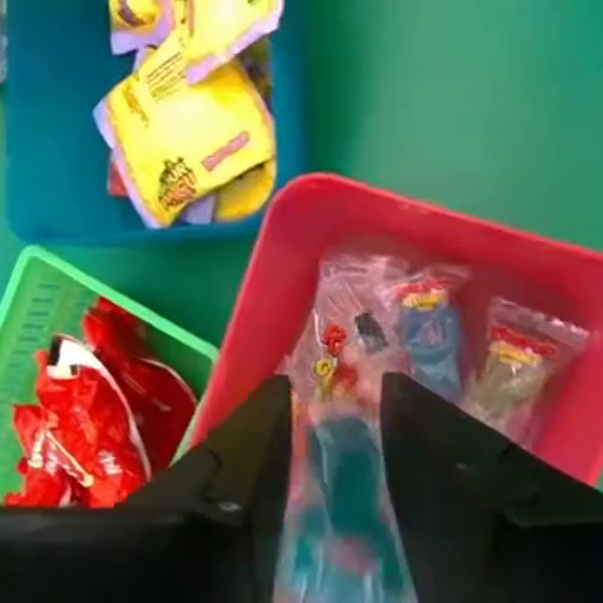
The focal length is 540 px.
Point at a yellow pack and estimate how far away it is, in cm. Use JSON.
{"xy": [188, 134], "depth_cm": 24.7}
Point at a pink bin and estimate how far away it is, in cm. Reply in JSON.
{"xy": [580, 283], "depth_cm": 18.0}
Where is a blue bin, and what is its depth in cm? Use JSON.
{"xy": [66, 69], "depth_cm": 26.7}
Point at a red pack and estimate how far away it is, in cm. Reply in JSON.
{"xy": [158, 392], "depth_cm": 25.3}
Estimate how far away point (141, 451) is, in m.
0.22
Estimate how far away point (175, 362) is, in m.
0.27
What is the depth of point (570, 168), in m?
0.22
